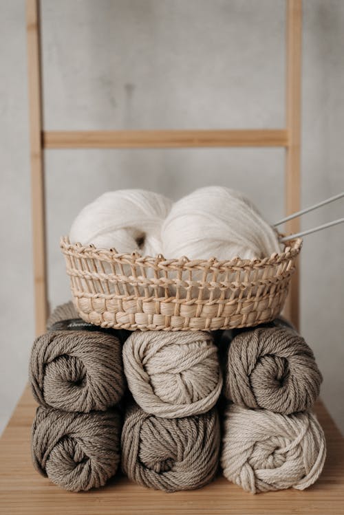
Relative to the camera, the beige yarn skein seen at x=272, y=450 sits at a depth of 62.9 centimetres.
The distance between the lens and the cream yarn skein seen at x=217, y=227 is 62.9 centimetres.
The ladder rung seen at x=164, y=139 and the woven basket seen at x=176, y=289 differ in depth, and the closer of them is the woven basket.
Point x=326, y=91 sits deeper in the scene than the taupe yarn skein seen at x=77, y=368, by 29.7 centimetres.
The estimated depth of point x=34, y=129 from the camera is 82.3 centimetres.
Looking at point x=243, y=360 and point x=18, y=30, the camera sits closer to point x=243, y=360.
